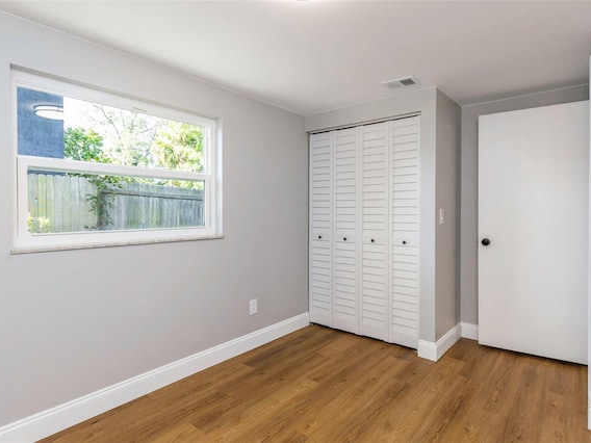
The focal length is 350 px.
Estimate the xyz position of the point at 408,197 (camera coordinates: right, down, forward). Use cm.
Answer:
(102, -22, 311)

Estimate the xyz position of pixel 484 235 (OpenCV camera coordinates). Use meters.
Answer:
(1.75, 0.13, 3.17)

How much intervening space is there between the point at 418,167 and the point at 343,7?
1.63 metres

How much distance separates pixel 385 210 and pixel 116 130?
231 centimetres

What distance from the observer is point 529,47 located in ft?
7.08

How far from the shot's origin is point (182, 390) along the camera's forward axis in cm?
249

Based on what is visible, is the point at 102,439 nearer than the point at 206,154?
Yes

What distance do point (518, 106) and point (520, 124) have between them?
273 mm

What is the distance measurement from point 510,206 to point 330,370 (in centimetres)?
210

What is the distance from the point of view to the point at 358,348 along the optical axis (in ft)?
10.4

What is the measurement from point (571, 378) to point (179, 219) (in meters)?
3.23

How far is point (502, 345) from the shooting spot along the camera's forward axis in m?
3.09

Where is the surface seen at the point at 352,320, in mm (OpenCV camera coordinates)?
(584, 1018, 3557)

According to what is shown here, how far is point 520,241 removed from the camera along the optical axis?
2.98 m

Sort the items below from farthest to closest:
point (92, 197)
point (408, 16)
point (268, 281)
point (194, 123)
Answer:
point (268, 281), point (194, 123), point (92, 197), point (408, 16)

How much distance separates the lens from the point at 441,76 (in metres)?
2.64

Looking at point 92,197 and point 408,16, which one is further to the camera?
point 92,197

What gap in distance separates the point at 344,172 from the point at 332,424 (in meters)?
2.30

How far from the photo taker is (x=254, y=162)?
323 cm

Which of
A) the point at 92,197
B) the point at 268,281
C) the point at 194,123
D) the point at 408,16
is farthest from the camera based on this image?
the point at 268,281

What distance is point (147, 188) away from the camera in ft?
8.53

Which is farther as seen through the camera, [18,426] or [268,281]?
[268,281]

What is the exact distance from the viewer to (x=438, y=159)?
2957 mm
